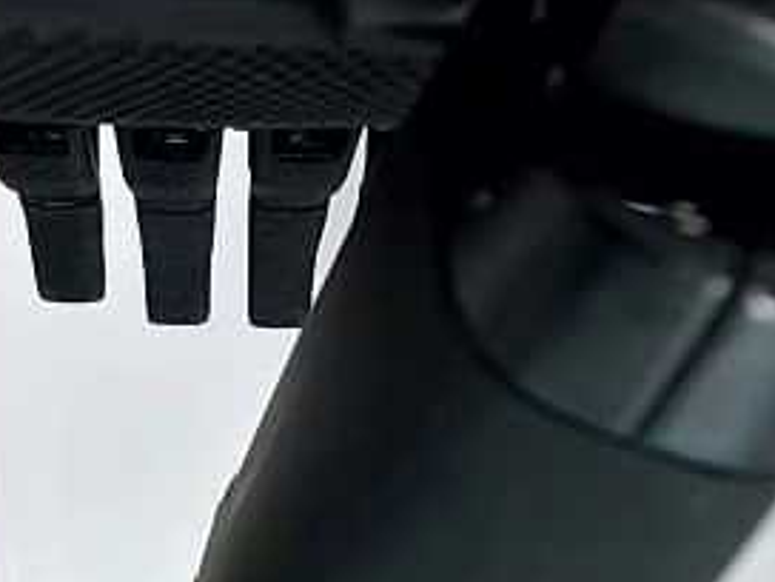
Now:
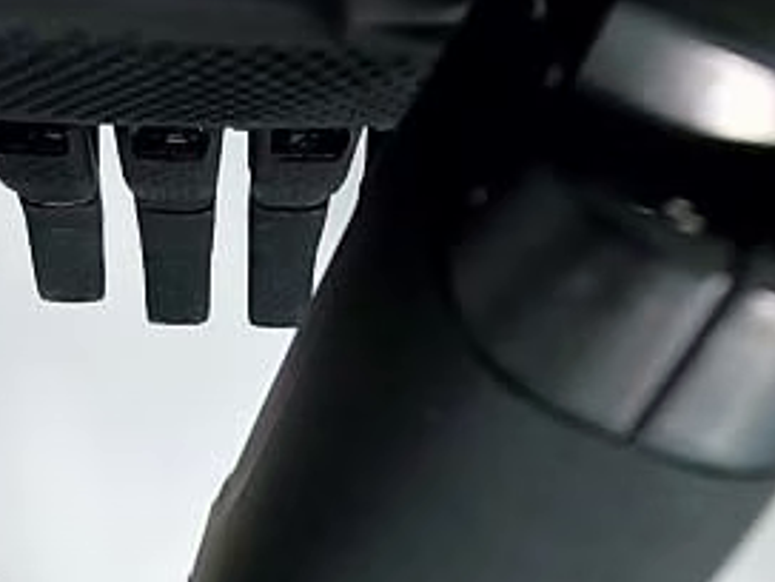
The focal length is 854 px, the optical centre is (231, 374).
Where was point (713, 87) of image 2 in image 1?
moved
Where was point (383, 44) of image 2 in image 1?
on the gripper
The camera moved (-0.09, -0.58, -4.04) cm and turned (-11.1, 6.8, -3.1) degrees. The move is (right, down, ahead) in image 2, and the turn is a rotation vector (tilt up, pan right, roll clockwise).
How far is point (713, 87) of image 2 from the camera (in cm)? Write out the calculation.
Match in image 1: it moved, so can't triangulate
Estimated depth ≈ 4.6 cm
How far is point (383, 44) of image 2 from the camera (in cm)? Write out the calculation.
Match in image 1: it moves with the camera, so can't triangulate
Estimated depth ≈ 6.0 cm
